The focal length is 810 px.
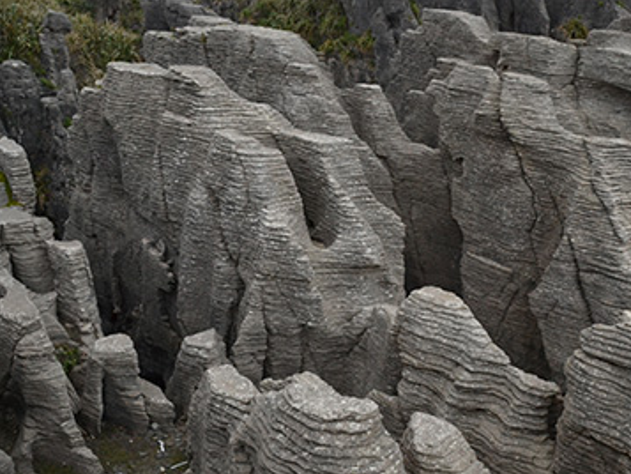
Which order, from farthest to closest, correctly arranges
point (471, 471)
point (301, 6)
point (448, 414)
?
point (301, 6) > point (448, 414) > point (471, 471)

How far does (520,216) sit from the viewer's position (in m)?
17.2

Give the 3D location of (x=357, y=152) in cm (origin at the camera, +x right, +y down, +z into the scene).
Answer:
(95, -187, 1789)

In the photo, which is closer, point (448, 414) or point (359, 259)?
point (448, 414)

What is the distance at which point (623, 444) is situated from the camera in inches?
431

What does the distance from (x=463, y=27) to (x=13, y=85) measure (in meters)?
15.7

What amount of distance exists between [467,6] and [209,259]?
29.5m

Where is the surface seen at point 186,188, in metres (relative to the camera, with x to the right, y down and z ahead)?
(-2.87, -1.09, 18.14)

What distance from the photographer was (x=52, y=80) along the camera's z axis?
32.6 metres

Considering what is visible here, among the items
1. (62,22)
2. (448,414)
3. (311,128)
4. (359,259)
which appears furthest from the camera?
(62,22)

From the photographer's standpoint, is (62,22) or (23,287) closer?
(23,287)

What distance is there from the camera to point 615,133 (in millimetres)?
17978

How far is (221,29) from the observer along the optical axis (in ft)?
69.5

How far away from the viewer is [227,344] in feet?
57.6

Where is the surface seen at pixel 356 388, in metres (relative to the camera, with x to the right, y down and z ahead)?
(0.82, 3.01, 16.15)

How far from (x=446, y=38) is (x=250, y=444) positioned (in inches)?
599

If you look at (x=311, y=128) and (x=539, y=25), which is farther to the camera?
(x=539, y=25)

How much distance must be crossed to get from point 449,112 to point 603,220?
17.4 ft

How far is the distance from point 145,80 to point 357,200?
5973 millimetres

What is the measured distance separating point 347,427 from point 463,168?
952 centimetres

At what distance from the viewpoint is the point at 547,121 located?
1663 cm

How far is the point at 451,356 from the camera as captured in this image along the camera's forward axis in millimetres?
12791

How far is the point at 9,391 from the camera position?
1636 centimetres
